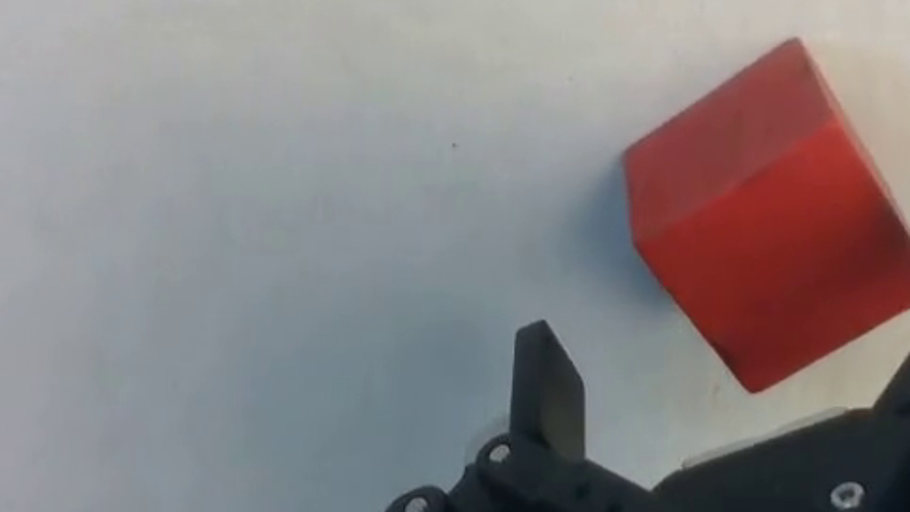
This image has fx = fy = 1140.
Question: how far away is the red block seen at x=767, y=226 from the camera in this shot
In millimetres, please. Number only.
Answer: 234

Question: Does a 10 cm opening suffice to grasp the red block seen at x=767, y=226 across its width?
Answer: yes

